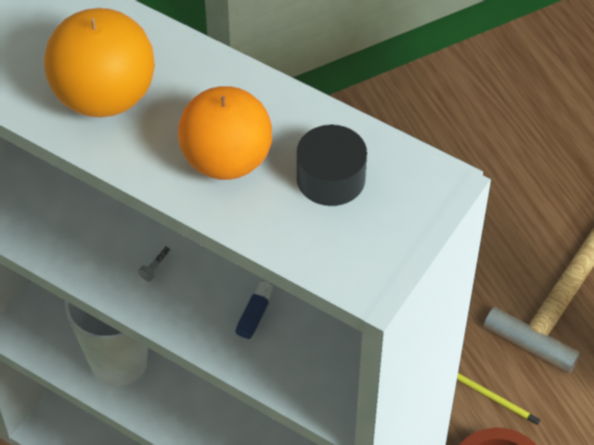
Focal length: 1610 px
the depth at the pen near <497, 399>, in m? Answer: 1.79 m
the depth at the cap near <331, 165>, in m? Answer: 1.14 m
the depth at the surface at <42, 370>, in m? Answer: 1.56 m
the depth at the hammer near <548, 315>, in m? Answer: 1.83 m
the depth at the bolt near <149, 270>, in m? Answer: 1.36 m
the depth at the surface at <320, 267>, in m? Answer: 1.13 m
Given the surface at <511, 247> and the surface at <329, 105>, return the one farther from the camera. Answer: The surface at <511, 247>
